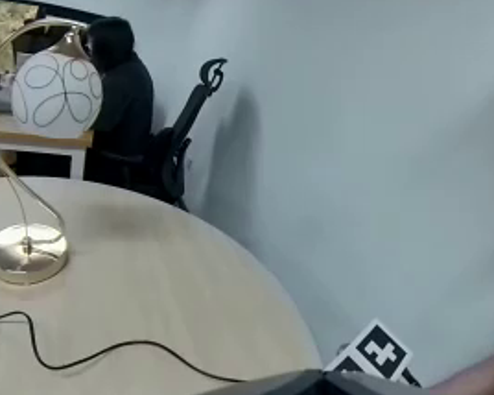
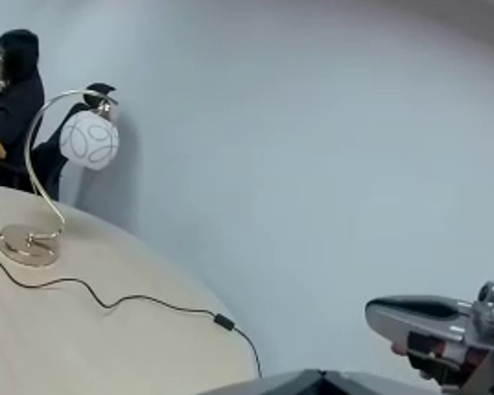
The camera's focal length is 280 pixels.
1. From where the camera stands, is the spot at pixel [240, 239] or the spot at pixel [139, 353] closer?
The spot at pixel [139, 353] is closer to the camera.
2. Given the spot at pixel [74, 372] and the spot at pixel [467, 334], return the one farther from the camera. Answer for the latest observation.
The spot at pixel [74, 372] lies farther out.
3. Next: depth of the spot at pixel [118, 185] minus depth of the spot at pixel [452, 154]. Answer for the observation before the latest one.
Close to 80.6 cm.
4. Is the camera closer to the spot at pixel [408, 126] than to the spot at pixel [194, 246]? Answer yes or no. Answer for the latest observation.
yes
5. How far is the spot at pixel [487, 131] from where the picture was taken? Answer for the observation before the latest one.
About 50.1 cm.
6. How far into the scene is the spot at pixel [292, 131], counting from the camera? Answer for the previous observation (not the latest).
The camera is 114.1 cm from the spot at pixel [292, 131].
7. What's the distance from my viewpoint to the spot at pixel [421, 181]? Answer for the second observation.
I'd estimate 98.6 cm.
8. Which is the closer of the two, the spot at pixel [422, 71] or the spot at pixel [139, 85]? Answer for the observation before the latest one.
The spot at pixel [422, 71], it seems.
